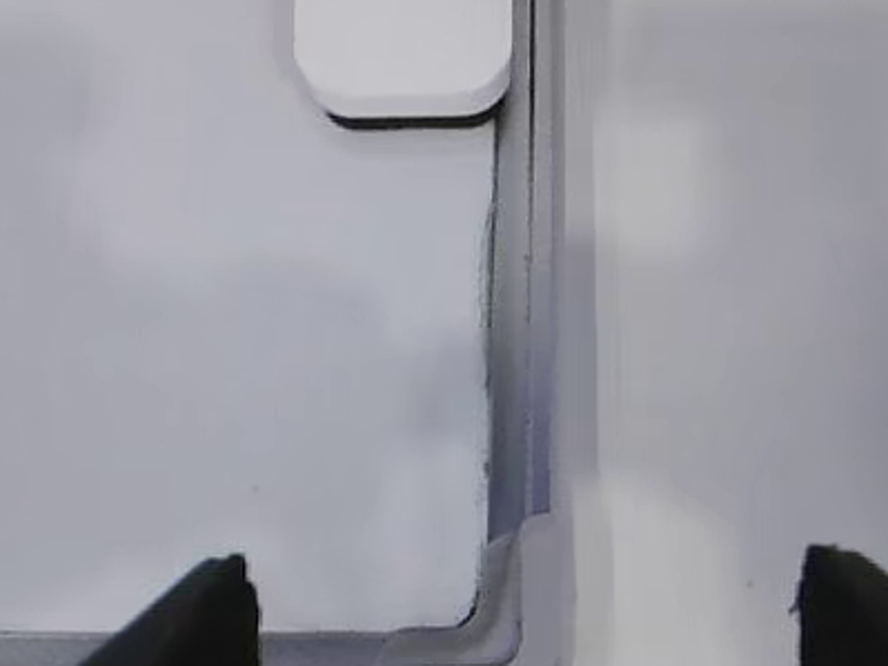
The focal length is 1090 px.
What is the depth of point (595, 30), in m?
0.358
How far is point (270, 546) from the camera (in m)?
0.286
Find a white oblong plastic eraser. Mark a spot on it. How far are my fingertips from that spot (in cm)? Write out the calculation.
Where the fingertips would meet: pixel (524, 623), depth ≈ 12.1 cm
White oblong plastic eraser: pixel (406, 3), depth ≈ 30.9 cm
Ahead = object depth − fingertip depth = 30.9 − 12.1 = 18.8 cm
Right of the fingertips ≈ -3.5 cm
Down from the fingertips ≈ -13.5 cm
Total distance = √(ahead² + right² + down²) = √(18.8² + (-3.5)² + (-13.5)²) = 23.4 cm
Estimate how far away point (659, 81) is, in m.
0.350
